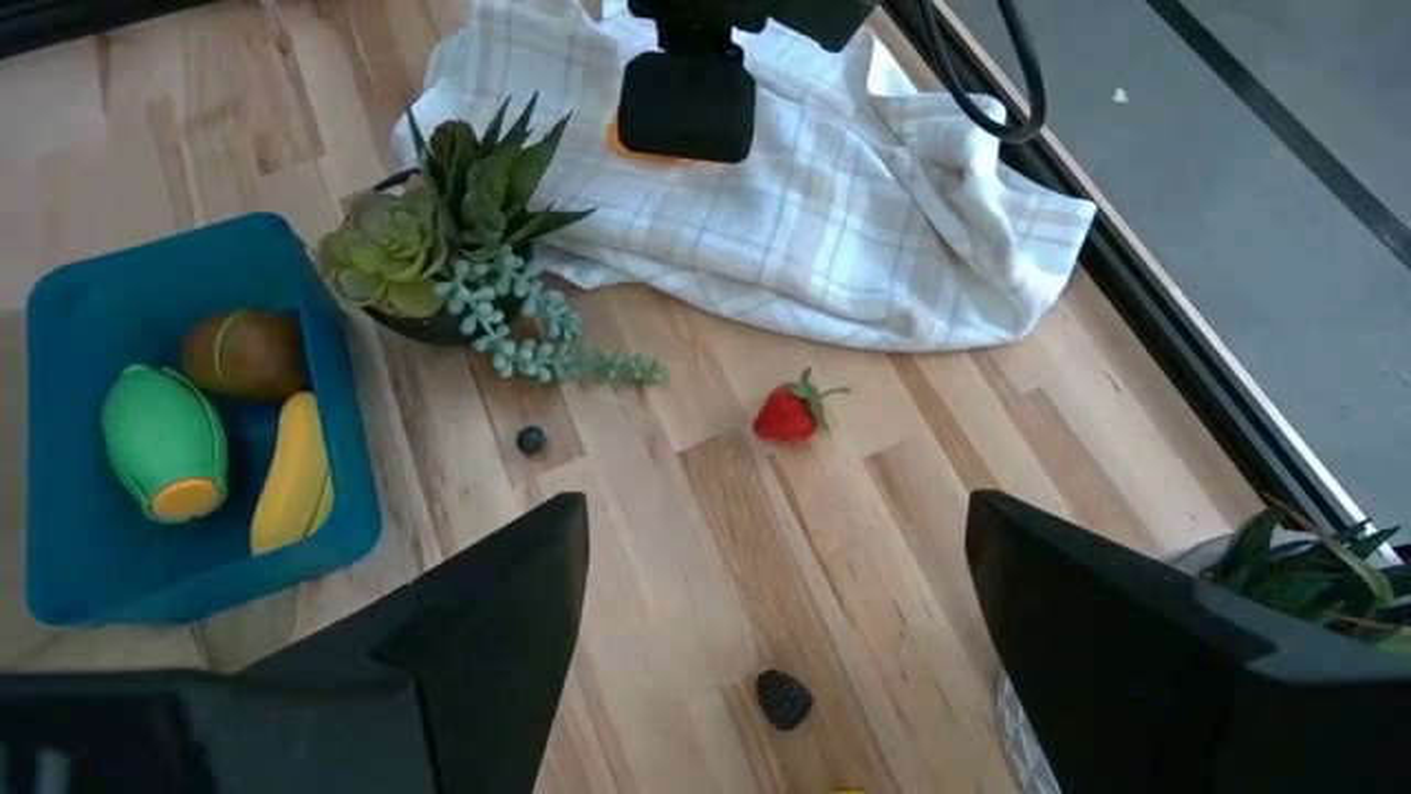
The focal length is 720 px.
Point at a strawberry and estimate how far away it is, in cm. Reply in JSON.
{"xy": [790, 417], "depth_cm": 37.6}
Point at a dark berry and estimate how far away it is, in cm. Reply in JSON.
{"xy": [785, 698], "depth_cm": 32.9}
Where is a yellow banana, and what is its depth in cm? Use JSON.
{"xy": [296, 497], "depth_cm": 34.7}
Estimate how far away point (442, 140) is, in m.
0.346
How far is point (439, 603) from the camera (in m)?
0.070
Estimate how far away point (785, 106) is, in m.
0.453
